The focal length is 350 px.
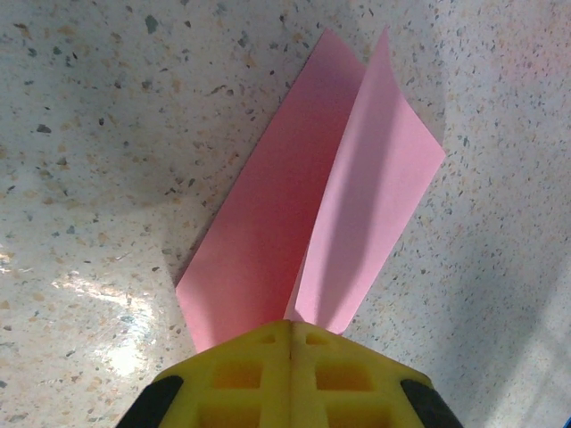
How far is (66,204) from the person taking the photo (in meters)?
0.098

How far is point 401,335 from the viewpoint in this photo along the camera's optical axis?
8.23 inches

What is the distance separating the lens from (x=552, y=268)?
0.297m

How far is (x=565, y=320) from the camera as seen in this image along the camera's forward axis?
360 millimetres

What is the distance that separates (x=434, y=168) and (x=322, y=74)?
8.3 centimetres

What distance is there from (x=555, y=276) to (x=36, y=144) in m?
0.381

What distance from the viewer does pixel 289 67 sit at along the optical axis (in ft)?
0.388

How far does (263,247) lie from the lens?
0.135m

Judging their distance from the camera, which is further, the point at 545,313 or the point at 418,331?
the point at 545,313

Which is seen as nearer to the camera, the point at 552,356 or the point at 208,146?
the point at 208,146

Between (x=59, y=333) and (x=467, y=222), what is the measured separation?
206mm

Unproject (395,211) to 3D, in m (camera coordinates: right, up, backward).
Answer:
(0.053, 0.001, -0.167)

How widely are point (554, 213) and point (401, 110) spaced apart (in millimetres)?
199

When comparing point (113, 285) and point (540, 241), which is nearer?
point (113, 285)

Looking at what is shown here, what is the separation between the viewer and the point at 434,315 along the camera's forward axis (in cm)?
22.1

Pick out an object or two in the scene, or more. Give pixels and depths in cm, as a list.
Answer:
- salmon-pink paper [294, 205]: 13.7 cm

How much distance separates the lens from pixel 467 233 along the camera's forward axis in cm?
20.9

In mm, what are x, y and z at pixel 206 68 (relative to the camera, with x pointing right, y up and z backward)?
(-24, 44, -105)
